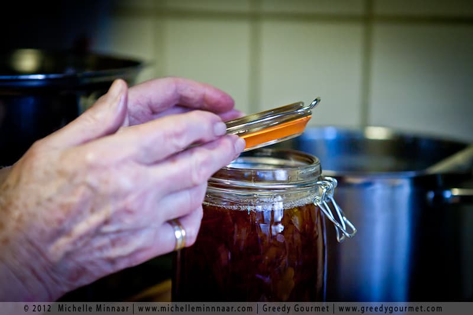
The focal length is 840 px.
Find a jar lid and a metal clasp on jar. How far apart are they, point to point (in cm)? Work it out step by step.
Jar lid: at (272, 124), depth ~ 60.0 cm
Metal clasp on jar: at (337, 210), depth ~ 64.4 cm
Offset in the image plane ~ 8.2 cm
Depth offset = 64.4 - 60.0 = 4.4 cm
Total distance = sqrt(offset in the image plane**2 + depth offset**2) = sqrt(8.2**2 + 4.4**2) = 9.3 cm
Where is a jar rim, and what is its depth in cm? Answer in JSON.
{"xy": [268, 170], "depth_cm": 60.9}
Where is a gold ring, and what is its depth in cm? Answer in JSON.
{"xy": [178, 234], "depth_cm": 56.0}
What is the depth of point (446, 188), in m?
0.755
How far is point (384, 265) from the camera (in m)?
0.747
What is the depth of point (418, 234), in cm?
76.0
